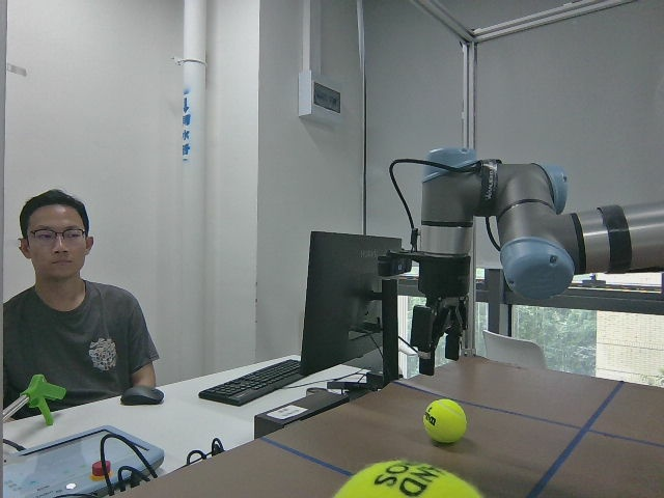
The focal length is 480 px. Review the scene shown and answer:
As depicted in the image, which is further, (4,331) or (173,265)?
(173,265)

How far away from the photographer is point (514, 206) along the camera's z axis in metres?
0.644

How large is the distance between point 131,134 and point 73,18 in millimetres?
578

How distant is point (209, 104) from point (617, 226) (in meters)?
2.448

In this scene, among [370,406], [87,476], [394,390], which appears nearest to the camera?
[87,476]

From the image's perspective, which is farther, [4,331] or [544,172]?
[4,331]

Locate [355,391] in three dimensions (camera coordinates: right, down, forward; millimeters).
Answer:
(59, 358, 1226)

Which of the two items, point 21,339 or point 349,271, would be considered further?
point 21,339

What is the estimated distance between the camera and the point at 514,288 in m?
0.601

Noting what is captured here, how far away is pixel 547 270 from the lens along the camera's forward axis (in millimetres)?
570

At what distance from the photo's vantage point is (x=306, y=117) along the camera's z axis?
275.8cm

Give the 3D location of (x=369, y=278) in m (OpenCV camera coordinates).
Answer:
(0.100, 0.073, 1.278)

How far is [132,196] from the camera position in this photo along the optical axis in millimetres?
2495

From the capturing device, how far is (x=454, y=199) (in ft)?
2.226

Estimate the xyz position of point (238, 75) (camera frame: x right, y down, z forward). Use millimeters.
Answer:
(-494, -927, 2535)

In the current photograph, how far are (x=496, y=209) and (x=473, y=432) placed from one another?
1.300ft

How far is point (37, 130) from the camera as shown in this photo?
2.157 meters

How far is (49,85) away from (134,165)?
51.3 cm

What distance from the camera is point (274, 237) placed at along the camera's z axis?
2.546 metres

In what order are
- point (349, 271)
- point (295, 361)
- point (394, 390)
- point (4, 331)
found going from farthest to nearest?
1. point (295, 361)
2. point (4, 331)
3. point (349, 271)
4. point (394, 390)

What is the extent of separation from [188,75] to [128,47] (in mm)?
319

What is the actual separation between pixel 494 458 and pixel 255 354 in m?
1.835

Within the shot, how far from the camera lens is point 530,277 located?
580 millimetres
